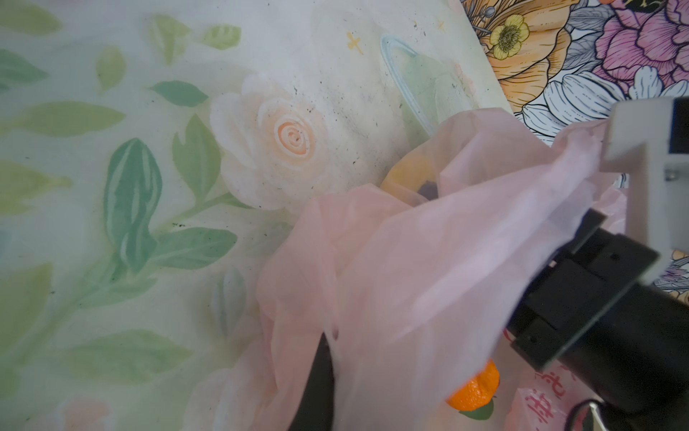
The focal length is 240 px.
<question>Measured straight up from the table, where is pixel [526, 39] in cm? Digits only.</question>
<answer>5.8</answer>
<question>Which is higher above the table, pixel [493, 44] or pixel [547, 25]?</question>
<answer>pixel [547, 25]</answer>
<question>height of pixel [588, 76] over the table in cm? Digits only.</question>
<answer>10.9</answer>
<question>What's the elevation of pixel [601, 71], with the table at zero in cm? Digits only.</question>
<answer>12.5</answer>
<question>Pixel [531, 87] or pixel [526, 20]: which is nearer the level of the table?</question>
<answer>pixel [531, 87]</answer>
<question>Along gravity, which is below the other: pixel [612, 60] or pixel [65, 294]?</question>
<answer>pixel [65, 294]</answer>
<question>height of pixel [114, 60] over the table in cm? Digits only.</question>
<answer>0.0</answer>
